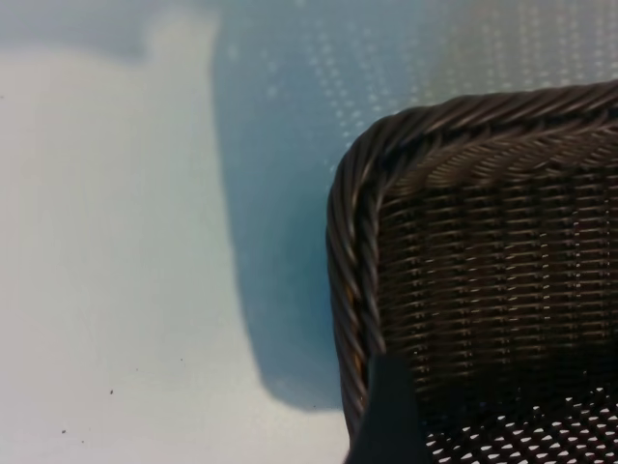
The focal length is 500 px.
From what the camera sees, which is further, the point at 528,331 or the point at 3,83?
the point at 528,331

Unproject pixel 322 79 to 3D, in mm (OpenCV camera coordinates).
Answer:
(3, -58, 208)

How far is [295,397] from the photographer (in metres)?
0.241

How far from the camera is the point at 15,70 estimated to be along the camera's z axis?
0.180 metres

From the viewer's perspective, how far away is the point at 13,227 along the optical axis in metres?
0.191

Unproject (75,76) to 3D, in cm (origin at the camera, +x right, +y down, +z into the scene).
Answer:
(-8.8, -5.2, 18.5)

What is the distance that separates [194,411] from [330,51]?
0.169m

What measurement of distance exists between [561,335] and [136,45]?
23.5cm

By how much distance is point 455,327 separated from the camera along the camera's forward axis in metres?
0.237

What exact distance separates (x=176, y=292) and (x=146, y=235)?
0.091 feet

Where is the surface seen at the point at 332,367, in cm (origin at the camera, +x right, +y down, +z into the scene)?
(0.8, 7.2, 24.2)

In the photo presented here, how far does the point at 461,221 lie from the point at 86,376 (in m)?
0.175

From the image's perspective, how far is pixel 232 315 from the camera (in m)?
0.222

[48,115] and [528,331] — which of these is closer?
[48,115]

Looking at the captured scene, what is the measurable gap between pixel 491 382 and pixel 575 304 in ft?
0.185

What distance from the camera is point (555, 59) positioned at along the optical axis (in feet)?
0.760

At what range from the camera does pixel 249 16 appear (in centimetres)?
19.5

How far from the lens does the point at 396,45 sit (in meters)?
0.212

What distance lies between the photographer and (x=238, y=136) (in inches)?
8.06

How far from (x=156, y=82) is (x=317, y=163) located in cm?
7.2
